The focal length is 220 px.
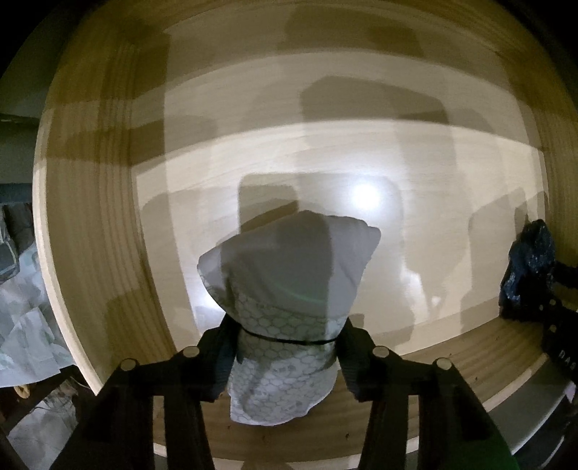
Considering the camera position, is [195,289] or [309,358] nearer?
[309,358]

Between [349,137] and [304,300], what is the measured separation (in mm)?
85

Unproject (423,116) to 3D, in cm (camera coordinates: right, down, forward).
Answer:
(8.3, -8.0, 9.7)

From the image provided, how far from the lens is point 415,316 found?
0.121m

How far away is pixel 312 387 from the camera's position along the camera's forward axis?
0.303 ft

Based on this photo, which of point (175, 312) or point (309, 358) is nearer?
point (309, 358)

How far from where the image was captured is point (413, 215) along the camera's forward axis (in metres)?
0.109

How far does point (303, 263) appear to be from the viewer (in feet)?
0.284

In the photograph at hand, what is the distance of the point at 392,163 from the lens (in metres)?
0.105

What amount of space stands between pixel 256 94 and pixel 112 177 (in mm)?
106

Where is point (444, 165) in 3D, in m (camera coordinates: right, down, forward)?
(0.096, -0.050, 0.102)

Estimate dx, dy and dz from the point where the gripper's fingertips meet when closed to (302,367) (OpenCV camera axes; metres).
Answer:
(0.008, 0.018, -0.043)

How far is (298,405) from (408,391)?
0.204ft

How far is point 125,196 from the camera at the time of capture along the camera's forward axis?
0.113 m

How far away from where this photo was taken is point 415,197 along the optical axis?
10.7cm

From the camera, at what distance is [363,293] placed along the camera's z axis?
11.9 centimetres

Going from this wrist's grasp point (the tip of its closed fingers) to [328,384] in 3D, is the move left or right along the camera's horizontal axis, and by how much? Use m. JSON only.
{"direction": "right", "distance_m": 0.022}

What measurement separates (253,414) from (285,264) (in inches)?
3.28

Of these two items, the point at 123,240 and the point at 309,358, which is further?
the point at 123,240

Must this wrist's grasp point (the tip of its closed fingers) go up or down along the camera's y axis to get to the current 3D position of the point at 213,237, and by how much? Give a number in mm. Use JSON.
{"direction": "up", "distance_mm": 41}

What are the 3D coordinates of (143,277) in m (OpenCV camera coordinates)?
(-0.094, 0.019, 0.124)

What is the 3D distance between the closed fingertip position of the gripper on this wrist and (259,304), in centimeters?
4.7

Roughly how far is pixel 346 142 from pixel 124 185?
0.137 meters

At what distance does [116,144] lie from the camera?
0.347 ft

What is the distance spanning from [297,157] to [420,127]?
3.06 inches
